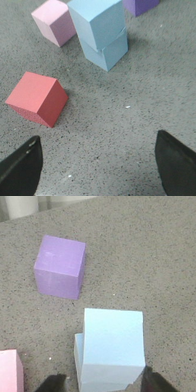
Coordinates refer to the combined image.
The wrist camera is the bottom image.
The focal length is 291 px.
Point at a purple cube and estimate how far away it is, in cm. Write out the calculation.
Pixel: (59, 265)
Opposite edges: (53, 296), (65, 239)
Size in the image = sqrt((65 - 53)**2 + (296 - 239)**2) = 58 px
Physical size ~ 8.2 cm
Depth = focal length * physical size / size in the image = 291 * 8.2 / 58 = 41.1 cm
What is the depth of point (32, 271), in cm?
45.0
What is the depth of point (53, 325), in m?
0.41
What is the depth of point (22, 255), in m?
0.46
